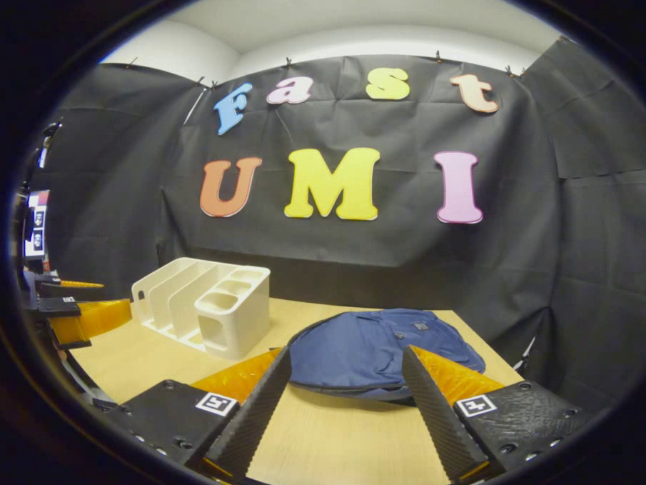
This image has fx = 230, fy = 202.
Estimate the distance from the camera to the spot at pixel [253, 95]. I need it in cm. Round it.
~94 centimeters.

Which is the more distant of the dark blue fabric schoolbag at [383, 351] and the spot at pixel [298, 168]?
The spot at pixel [298, 168].

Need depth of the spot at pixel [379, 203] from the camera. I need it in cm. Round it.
~78 centimeters.

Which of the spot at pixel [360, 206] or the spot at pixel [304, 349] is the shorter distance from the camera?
The spot at pixel [304, 349].

